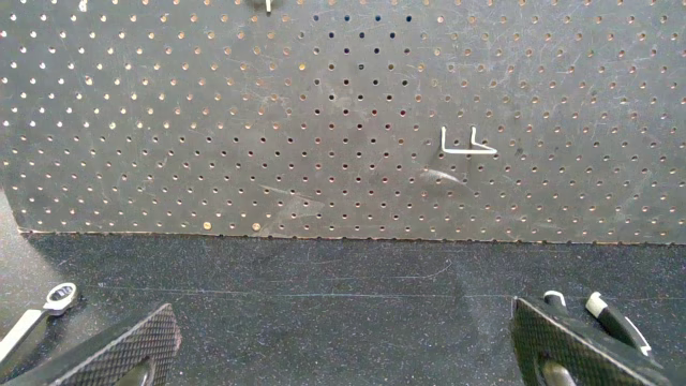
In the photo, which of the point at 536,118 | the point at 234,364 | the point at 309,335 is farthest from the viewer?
the point at 536,118

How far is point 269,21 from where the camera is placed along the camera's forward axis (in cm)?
29.1

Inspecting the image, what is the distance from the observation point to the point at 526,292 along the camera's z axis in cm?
30.1

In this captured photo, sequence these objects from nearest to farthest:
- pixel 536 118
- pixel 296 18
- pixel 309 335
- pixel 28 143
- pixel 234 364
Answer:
pixel 234 364
pixel 309 335
pixel 296 18
pixel 536 118
pixel 28 143

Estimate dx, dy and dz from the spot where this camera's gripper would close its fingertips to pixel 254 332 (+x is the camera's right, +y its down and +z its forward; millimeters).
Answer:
(-63, 72, 172)

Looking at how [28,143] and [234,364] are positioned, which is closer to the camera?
[234,364]

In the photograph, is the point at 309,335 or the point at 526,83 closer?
the point at 309,335

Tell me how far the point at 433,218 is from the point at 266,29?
237mm

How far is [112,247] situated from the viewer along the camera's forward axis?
0.355m

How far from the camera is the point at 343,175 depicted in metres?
0.341

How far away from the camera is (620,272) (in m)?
0.322

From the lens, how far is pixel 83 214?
36.6cm

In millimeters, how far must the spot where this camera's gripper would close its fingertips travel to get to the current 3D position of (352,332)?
187

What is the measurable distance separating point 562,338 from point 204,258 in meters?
0.324

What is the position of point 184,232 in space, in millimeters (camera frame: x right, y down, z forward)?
(-161, 41, 371)

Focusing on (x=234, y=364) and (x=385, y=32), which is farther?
(x=385, y=32)

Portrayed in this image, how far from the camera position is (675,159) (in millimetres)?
324

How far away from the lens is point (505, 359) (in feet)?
0.815

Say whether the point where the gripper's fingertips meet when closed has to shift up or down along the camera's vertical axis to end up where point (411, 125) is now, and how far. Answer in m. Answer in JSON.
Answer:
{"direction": "up", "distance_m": 0.098}

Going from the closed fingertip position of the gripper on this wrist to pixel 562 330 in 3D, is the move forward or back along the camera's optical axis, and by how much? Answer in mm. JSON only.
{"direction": "back", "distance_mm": 22}

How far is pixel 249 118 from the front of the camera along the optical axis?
1.057 feet

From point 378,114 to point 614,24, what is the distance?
20.2cm

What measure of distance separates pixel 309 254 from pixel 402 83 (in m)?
0.185

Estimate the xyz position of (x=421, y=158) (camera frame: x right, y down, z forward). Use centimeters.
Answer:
(8.2, -3.4, 33.1)

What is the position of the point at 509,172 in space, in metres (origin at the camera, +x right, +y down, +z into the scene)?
(0.168, -0.021, 0.333)

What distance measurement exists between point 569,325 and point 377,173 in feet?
0.879

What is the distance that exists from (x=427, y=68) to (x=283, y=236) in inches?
8.51
